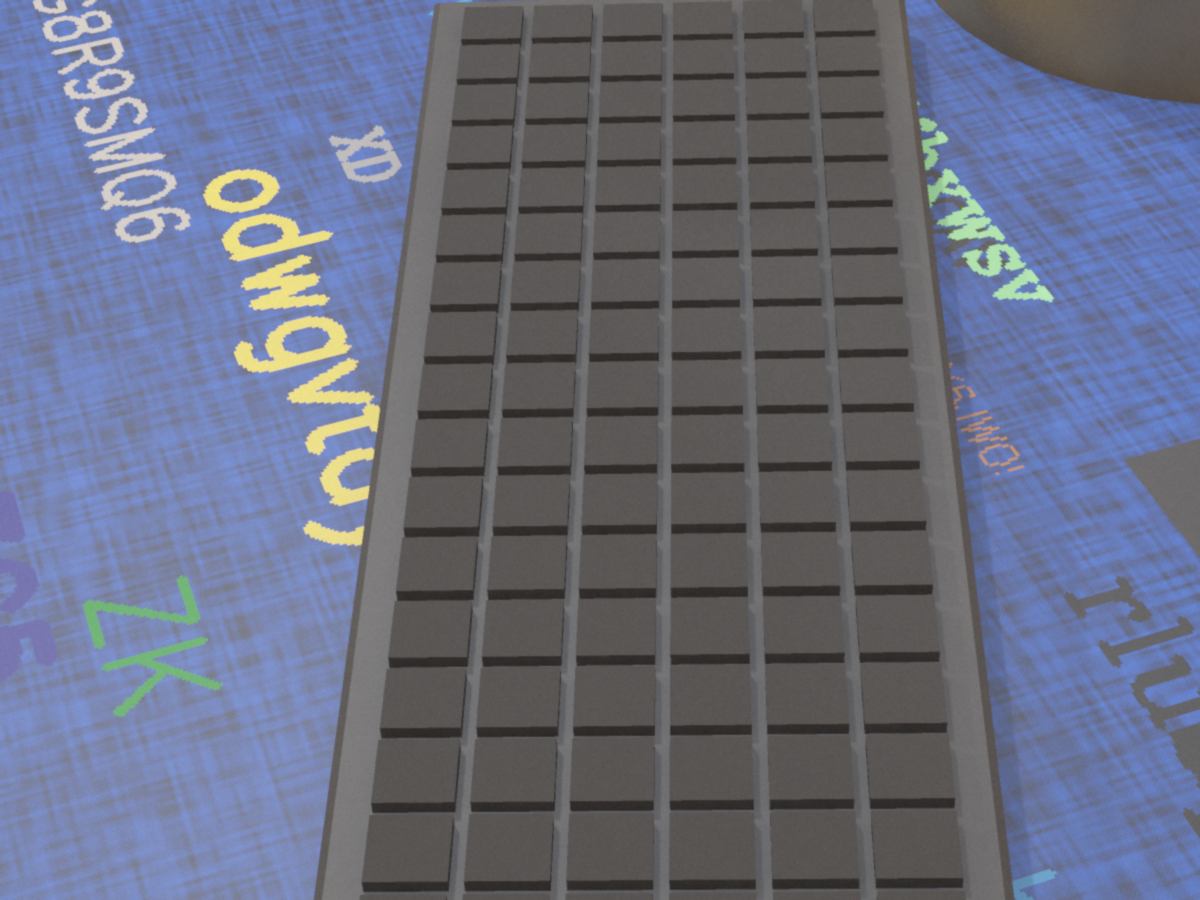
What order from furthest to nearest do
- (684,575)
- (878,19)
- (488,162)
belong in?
(878,19) → (488,162) → (684,575)

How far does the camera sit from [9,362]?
24.19 inches

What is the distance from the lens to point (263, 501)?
0.574 meters

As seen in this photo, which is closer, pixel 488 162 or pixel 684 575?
pixel 684 575

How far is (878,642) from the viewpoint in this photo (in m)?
0.510

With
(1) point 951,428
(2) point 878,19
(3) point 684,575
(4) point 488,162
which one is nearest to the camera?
(3) point 684,575

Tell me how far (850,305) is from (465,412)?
0.094 meters

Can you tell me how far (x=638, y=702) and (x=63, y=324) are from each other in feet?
0.668

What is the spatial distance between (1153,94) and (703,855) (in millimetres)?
296

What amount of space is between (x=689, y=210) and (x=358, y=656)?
0.163 meters

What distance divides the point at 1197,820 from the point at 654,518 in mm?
128

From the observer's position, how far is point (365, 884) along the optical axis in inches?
18.52

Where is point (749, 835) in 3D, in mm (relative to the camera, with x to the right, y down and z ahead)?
(28, 72, 474)

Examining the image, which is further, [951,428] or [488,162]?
[488,162]

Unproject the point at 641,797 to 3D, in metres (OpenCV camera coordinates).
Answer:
(0.008, 0.066, 0.482)

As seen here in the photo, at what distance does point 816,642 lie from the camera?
1.675 feet

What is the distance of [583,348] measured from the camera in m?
0.587

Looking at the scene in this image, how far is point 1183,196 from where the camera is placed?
2.115ft

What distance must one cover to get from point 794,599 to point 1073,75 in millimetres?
228

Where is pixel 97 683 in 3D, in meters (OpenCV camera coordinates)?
(-0.106, 0.049, 0.534)

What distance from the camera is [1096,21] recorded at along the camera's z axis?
0.668m

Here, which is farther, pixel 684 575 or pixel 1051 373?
pixel 1051 373

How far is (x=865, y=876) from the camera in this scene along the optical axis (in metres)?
0.470
